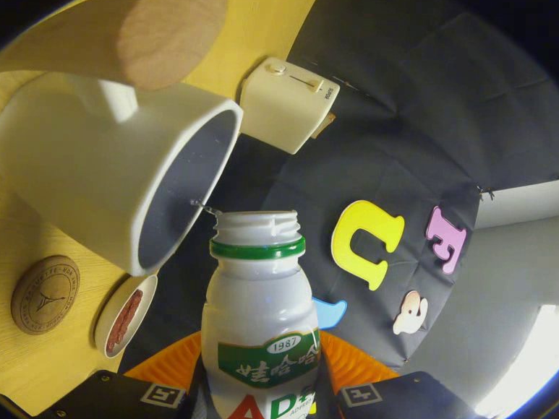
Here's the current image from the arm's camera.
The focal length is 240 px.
In the actual world, pixel (403, 274) is how far from pixel (260, 277)? Tell me briefly.
Answer:
Estimated: 103.7 centimetres.
By what amount is pixel (403, 274) deeper than pixel (260, 277)? Tell me briefly.
Answer:
82.5 centimetres.
Compute the depth of pixel (233, 343) in camera coordinates. Tell me briefly.
Answer:
7.8 centimetres.
Need depth of pixel (255, 154) from the camera. Tell me briefly.
Answer:
Roughly 82.9 centimetres.
